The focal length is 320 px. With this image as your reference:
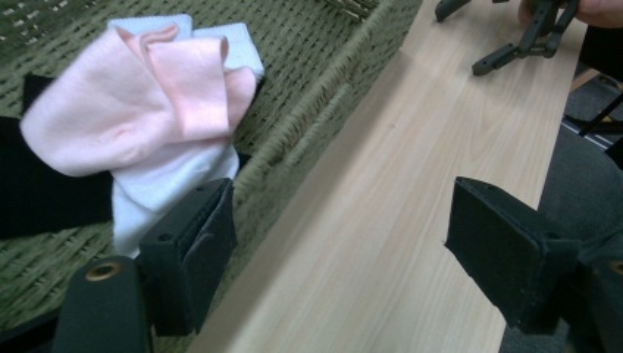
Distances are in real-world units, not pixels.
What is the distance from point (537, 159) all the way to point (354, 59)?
0.243 m

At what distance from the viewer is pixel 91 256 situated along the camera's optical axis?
0.202m

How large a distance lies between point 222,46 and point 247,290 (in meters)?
0.161

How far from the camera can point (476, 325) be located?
0.233 metres

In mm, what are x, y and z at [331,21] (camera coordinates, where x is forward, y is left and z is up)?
(330, -20, 161)

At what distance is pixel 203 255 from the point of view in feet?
0.245

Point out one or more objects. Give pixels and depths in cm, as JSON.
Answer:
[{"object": "white cloth", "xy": [157, 191], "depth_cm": 18.4}, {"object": "pink cloth", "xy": [138, 103], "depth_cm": 19.2}, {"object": "black cloth", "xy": [44, 199], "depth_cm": 20.3}]

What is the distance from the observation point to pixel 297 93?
284 mm

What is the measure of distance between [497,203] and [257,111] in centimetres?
22.0

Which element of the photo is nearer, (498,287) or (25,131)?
(498,287)

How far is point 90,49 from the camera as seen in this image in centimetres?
18.4

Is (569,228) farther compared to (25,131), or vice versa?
(569,228)

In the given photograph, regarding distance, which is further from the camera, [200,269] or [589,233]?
[589,233]

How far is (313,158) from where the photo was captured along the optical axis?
226 millimetres

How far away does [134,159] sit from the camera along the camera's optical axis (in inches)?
7.52

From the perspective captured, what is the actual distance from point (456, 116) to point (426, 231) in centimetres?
12.5

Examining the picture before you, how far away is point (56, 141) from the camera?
18.4 centimetres

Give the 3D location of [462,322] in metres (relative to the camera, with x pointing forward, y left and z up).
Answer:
(0.232, -0.110, -0.107)
